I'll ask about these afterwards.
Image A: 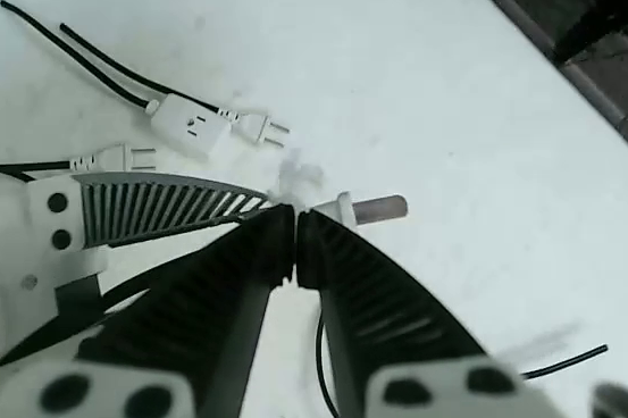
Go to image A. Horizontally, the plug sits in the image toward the left.
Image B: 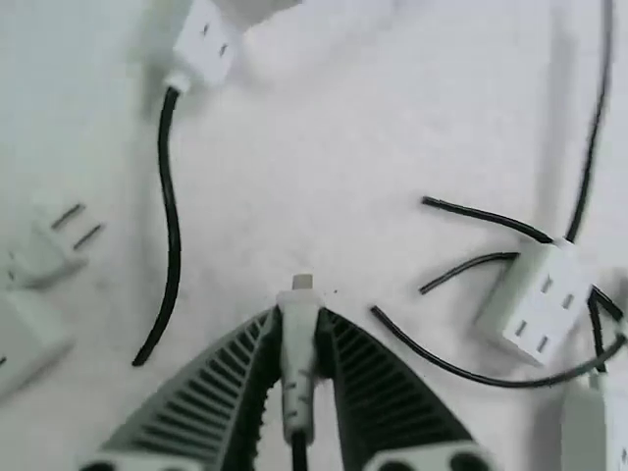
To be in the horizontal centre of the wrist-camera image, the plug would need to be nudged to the left.
